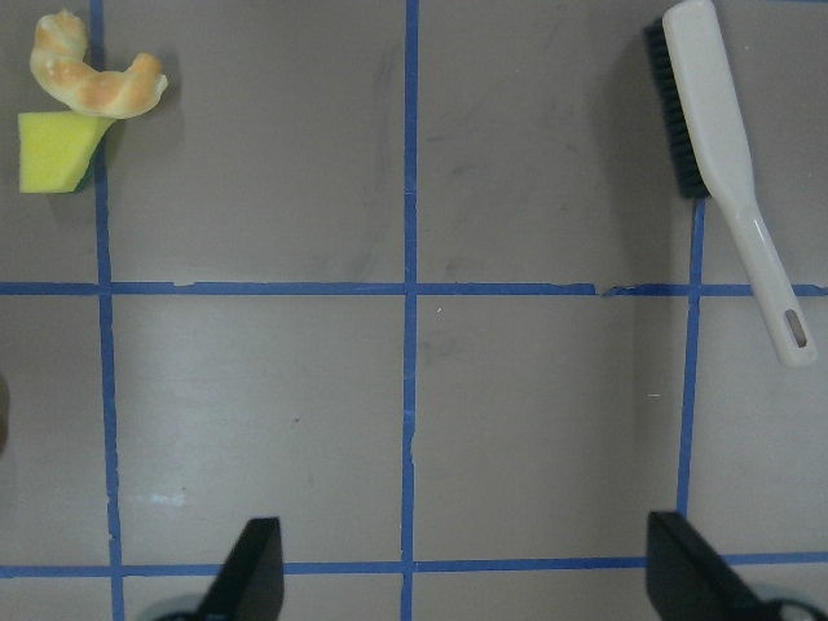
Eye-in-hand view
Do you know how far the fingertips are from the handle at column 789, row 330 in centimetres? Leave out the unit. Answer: 36.8
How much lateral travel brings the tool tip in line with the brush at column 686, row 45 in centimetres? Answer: right 18.0
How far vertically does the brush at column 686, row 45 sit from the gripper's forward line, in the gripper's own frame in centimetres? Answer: up 22.1
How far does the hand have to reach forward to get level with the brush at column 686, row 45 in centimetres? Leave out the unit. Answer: 29.8
